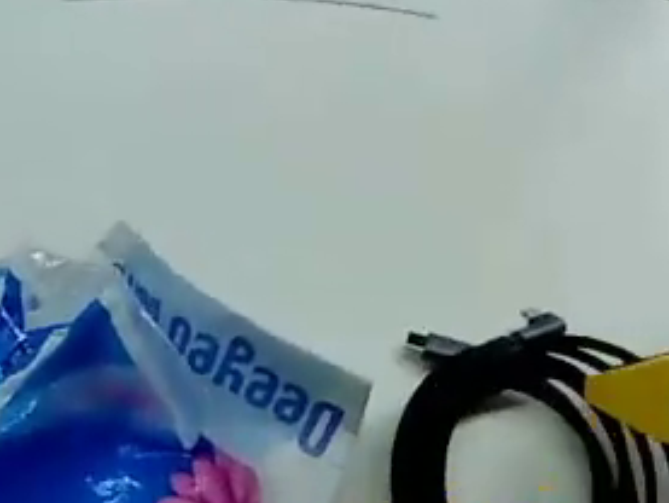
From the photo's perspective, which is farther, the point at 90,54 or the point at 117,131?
the point at 90,54

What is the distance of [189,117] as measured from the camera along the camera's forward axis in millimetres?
234

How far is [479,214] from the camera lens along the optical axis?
9.27 inches

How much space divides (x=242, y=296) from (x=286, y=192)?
0.056 metres

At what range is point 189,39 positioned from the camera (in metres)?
0.282

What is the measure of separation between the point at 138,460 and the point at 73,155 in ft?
0.470

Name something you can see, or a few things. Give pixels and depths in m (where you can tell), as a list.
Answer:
- coiled black cable [549, 443]
- white tabletop [375, 129]: 0.259 m

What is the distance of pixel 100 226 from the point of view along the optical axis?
7.26 inches

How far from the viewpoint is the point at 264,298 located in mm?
180

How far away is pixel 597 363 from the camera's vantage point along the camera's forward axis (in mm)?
172

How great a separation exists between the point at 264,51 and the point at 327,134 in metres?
0.083

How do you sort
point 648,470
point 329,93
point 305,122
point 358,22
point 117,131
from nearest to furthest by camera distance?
point 648,470 < point 117,131 < point 305,122 < point 329,93 < point 358,22

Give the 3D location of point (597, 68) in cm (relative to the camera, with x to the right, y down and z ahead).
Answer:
(24.6, -18.5, 42.8)

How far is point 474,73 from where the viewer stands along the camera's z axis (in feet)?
1.097

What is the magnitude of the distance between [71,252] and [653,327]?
260 millimetres

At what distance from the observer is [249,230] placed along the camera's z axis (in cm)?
19.8

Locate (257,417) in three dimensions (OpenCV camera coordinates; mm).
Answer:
(-23, 45, 137)

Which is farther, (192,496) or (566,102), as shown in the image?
(566,102)
